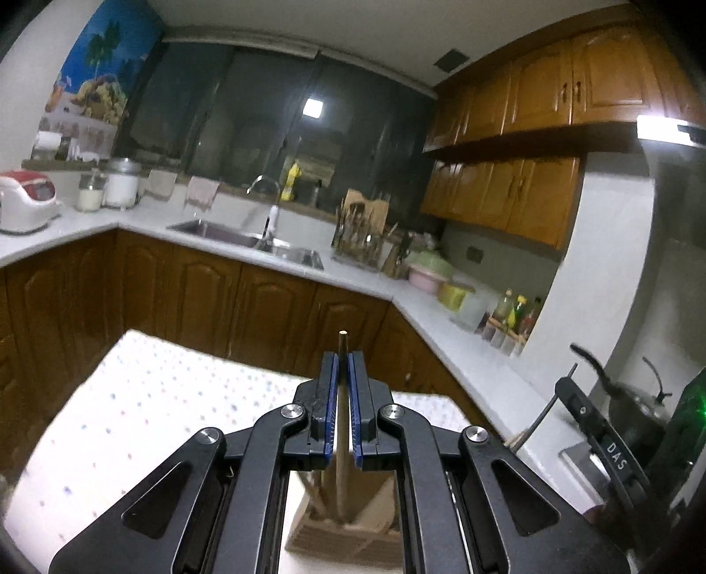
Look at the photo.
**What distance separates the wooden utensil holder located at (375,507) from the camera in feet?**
0.6

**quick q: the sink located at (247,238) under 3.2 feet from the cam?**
No

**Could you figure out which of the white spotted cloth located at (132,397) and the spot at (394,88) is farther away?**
spot at (394,88)

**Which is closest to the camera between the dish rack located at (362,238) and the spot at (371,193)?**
dish rack located at (362,238)

